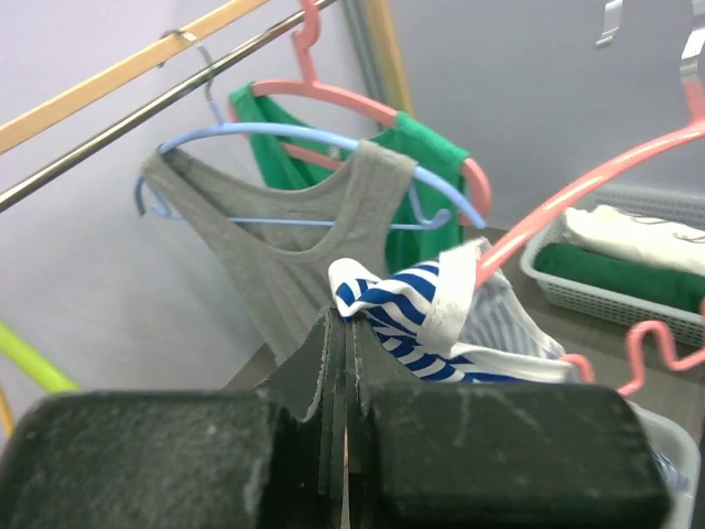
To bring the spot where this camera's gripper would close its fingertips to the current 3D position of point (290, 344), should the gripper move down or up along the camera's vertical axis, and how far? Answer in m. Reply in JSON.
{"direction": "down", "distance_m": 0.092}

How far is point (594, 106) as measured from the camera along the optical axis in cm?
70.7

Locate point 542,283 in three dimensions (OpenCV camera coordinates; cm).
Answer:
(30.4, 2.7, 69.4)

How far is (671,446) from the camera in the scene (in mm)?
458

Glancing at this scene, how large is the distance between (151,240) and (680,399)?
0.796 meters

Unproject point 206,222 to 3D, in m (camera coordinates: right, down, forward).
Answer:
(-0.167, -0.051, 0.491)

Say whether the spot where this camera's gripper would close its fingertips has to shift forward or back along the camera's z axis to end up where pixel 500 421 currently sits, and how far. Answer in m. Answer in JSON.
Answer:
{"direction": "back", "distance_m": 0.117}

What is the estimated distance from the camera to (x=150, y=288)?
2.257 feet

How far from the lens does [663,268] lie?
620 mm

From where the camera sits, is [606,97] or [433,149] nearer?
[433,149]

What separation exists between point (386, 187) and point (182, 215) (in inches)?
10.55

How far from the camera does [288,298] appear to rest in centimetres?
54.2

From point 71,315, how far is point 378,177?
1.690 feet

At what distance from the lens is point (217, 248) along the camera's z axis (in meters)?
0.519

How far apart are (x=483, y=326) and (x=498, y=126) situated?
0.757m

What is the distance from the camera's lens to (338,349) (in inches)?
4.41

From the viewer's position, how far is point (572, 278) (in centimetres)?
66.9

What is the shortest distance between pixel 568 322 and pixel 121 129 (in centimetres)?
69.5

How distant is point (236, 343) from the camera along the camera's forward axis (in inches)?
33.40

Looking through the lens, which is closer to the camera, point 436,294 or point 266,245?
point 436,294

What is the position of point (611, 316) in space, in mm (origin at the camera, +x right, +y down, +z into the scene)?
(406, 78, 673)

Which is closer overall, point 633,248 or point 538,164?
point 633,248

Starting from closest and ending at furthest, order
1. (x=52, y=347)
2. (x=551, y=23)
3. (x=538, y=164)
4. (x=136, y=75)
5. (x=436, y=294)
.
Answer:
(x=436, y=294), (x=136, y=75), (x=52, y=347), (x=551, y=23), (x=538, y=164)

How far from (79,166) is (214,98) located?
0.229m

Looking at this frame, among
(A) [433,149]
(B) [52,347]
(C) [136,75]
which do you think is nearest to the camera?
(C) [136,75]

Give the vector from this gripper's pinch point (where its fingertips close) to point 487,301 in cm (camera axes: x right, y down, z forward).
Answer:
(5.7, -0.4, 2.4)

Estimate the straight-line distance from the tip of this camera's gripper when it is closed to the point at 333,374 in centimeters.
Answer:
5.3
